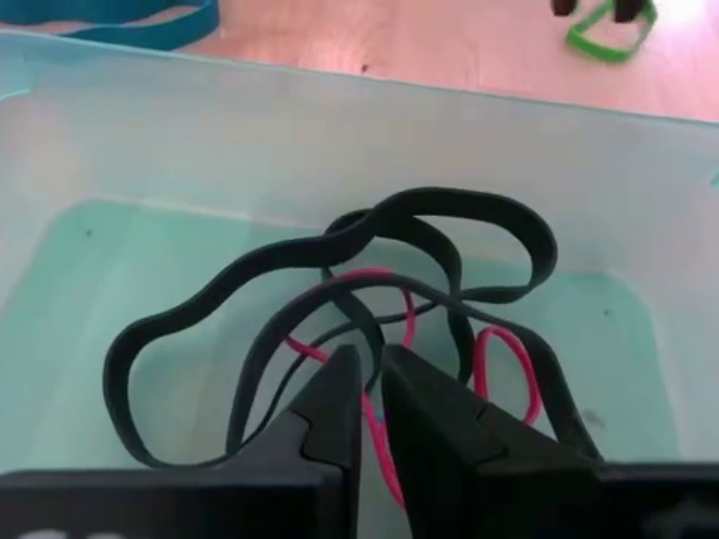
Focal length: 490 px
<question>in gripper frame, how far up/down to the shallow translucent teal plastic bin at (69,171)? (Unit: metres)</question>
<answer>0.029 up</answer>
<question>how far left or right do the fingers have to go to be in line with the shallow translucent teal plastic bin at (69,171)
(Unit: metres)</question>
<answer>0.107 left</answer>
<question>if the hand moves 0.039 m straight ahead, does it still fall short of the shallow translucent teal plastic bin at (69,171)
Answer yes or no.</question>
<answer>Yes.</answer>
